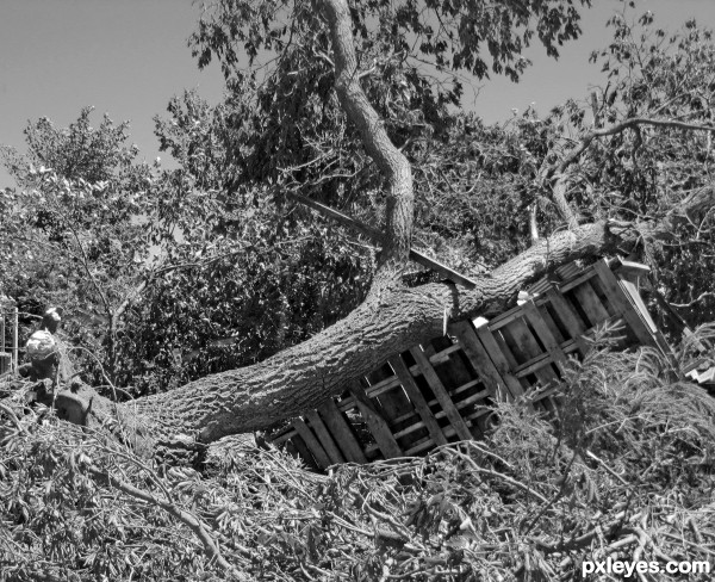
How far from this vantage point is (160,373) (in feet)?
29.1

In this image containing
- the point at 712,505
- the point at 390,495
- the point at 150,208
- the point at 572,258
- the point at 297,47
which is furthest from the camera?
the point at 150,208

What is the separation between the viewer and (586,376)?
3172mm

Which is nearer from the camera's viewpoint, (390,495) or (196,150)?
(390,495)

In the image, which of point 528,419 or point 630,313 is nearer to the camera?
point 528,419

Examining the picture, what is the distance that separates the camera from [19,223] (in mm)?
9336

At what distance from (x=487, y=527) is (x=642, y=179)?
20.3 ft

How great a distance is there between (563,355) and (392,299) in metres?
1.19

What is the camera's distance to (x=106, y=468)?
388 centimetres

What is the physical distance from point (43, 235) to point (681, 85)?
7046mm

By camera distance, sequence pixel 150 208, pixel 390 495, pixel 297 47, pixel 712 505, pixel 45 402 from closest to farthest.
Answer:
pixel 712 505
pixel 390 495
pixel 45 402
pixel 297 47
pixel 150 208

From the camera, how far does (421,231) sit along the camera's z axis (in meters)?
8.45

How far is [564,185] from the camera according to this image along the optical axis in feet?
26.6

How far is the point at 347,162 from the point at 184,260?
1994 millimetres

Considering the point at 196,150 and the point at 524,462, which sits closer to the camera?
the point at 524,462

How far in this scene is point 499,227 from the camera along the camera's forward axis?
8766mm

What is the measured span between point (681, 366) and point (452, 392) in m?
2.52

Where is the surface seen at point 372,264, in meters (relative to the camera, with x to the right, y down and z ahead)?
(0.14, -0.25, 8.57)

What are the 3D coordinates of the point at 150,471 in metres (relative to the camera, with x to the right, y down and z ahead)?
(-0.83, 0.73, 3.72)

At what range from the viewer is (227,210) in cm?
948

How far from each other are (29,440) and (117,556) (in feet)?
2.00

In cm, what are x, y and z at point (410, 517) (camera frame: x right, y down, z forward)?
(17, 71, 289)

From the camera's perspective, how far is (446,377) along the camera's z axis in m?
6.19
